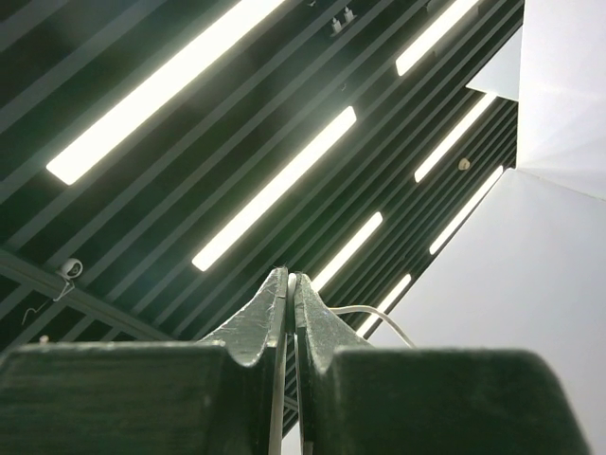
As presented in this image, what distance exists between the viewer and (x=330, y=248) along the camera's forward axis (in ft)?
7.815

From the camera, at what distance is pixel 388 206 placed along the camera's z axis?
101.25 inches

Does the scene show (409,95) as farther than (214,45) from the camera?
Yes

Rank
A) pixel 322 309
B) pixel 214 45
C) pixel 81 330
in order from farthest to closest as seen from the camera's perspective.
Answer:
pixel 81 330 → pixel 214 45 → pixel 322 309

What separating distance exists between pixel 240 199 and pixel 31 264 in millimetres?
882

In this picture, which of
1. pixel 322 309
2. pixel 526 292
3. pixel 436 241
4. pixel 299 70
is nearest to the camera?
pixel 322 309

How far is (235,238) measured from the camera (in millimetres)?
1833

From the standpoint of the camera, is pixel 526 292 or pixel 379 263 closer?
pixel 526 292

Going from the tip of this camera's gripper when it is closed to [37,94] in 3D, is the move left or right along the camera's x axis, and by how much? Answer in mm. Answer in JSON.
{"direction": "left", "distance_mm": 770}

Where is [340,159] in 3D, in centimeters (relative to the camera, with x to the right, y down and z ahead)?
(25.3, -40.1, 209.8)

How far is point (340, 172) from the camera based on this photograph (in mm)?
2137

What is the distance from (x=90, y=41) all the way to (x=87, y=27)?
0.173 ft

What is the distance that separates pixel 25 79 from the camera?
1.099m

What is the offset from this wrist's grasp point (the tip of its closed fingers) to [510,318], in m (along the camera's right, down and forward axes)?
(0.393, 0.142, 0.519)

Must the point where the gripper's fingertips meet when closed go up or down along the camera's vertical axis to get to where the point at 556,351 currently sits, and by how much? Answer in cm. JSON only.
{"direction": "down", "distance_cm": 18.4}

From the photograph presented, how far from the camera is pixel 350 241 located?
246.1cm

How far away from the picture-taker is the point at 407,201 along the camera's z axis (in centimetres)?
268.1

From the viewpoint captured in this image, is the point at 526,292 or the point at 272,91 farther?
the point at 272,91

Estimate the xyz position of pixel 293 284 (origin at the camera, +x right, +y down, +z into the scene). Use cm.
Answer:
(-0.1, 1.8, 12.2)

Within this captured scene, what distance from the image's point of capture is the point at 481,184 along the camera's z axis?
3.228m

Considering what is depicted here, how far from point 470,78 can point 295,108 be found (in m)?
1.513

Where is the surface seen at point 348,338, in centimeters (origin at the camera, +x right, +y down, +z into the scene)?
(1.2, 2.4, 8.1)

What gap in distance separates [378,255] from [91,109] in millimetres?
2053

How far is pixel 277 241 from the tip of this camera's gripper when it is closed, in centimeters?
193.0

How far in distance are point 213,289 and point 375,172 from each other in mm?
1218

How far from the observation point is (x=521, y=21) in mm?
2661

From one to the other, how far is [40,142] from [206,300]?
1026 mm
